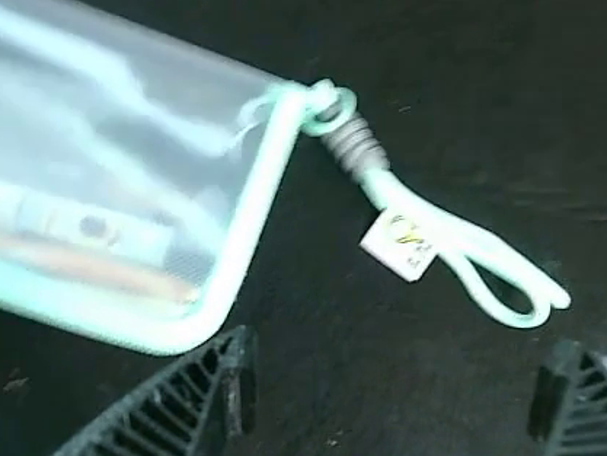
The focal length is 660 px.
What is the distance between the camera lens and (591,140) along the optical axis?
0.318m

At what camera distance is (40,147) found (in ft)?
0.935

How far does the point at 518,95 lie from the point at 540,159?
32 millimetres

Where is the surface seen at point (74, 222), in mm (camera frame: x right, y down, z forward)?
(-97, -2, 278)

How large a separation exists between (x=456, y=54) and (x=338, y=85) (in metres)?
0.059

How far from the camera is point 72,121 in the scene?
290 millimetres

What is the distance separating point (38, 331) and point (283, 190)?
12.1 centimetres

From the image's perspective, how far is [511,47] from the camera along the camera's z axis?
323mm

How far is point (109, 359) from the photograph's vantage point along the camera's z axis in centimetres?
27.3

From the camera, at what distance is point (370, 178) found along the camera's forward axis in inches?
11.71

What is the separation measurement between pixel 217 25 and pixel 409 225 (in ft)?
0.419

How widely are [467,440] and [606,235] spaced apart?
0.114 meters

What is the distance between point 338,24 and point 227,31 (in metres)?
0.052

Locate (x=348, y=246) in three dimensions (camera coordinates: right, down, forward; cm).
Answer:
(2.0, 0.8, 29.5)

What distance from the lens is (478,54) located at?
320 mm

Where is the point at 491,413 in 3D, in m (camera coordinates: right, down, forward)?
(0.081, 0.080, 0.286)

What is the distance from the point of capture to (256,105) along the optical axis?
0.991ft

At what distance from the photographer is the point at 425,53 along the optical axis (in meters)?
0.317
